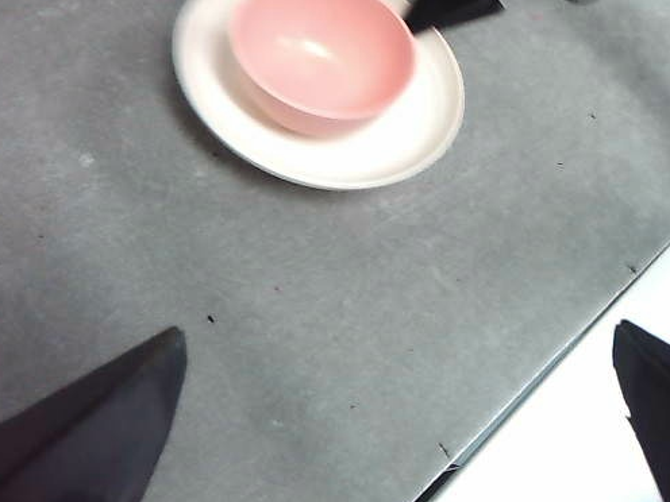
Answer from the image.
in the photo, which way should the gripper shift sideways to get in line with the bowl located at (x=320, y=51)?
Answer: left
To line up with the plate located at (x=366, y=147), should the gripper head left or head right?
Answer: left
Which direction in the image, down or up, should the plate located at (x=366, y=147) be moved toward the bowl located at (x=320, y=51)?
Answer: up
